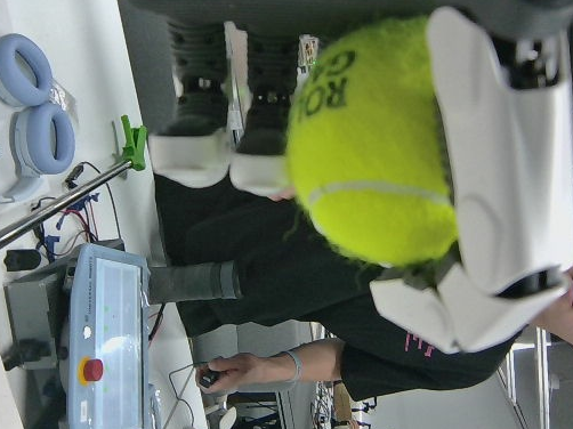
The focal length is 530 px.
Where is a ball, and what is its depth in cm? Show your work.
Position in the image: (365, 151)
Edges: (348, 35), (382, 264)
Apparent span = √((382 − 348)² + (264 − 35)²) = 232 px
Real span ≈ 5.0 cm
Distance = focal length × real span ÷ apparent span = 530 × 5.0 ÷ 232 = 11.4 cm
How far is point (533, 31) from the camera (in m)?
0.074
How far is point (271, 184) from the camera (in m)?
0.150
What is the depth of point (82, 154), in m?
0.935
